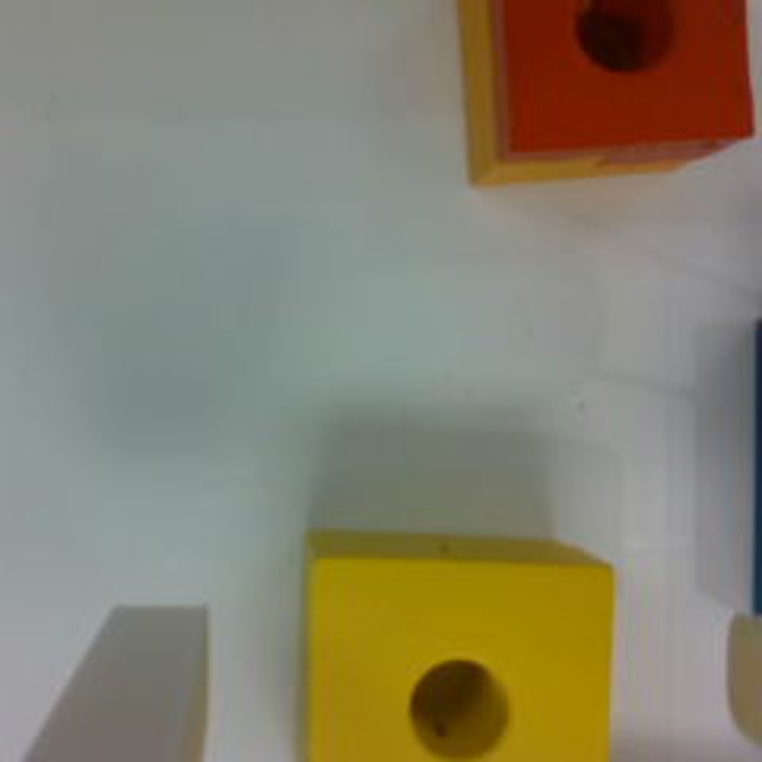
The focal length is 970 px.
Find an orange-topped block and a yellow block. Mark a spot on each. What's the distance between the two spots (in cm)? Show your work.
Orange-topped block: at (582, 87), depth ≈ 16.0 cm
Yellow block: at (452, 646), depth ≈ 16.2 cm
Difference in the image plane ≈ 9.4 cm
Depth difference = 16.2 - 16.0 = 0.2 cm
Straight-line distance = √(difference in the image plane² + depth difference²) = √(9.4² + 0.2²) = 9.4 cm
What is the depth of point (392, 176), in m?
0.189
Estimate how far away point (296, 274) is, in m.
0.189
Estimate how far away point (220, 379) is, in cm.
19.0
